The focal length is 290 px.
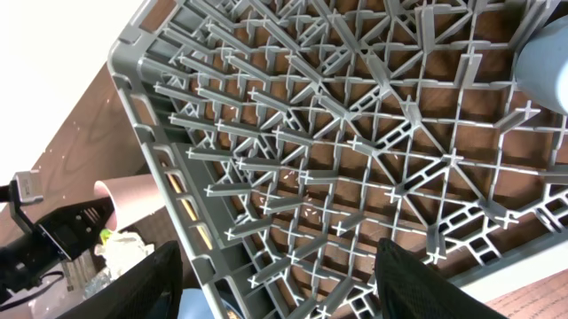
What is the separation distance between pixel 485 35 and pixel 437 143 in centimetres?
10.8

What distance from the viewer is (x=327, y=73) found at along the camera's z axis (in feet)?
1.10

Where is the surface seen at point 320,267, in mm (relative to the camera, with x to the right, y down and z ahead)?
(46, 126, 332)

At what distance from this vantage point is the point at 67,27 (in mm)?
493

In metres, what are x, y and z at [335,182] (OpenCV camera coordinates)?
(0.062, 0.029, 0.333)

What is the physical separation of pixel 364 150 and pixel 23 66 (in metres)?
0.60

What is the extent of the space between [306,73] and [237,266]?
0.24 meters

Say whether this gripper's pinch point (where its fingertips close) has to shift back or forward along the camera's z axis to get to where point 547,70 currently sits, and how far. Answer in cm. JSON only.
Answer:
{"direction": "forward", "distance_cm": 9.5}

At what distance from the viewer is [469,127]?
0.27 metres

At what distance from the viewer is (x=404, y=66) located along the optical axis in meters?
0.29

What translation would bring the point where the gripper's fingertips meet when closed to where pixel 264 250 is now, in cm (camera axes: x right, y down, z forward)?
(-2.1, 8.3, 27.4)

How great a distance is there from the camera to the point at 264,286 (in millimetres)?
363

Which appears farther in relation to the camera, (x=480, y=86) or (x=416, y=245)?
(x=416, y=245)

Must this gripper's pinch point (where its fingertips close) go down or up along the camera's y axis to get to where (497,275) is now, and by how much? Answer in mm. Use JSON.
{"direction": "down", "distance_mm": 65}

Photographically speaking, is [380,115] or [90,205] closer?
[380,115]

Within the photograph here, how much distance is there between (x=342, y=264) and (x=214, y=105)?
27.1cm

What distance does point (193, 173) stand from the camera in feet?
1.29

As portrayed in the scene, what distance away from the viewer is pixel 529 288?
257 mm

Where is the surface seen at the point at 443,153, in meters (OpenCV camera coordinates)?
(0.157, -0.004, 0.277)

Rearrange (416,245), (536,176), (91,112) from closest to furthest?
1. (536,176)
2. (416,245)
3. (91,112)

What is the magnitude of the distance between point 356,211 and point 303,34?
22.2cm

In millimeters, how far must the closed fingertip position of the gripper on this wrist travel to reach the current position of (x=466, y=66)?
237

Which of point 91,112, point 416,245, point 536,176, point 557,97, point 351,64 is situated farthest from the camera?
point 91,112

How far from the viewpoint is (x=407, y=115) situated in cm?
25.8

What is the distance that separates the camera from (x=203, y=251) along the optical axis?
32.6cm

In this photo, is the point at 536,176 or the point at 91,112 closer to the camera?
the point at 536,176

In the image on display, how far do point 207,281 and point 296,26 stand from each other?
1.036 ft
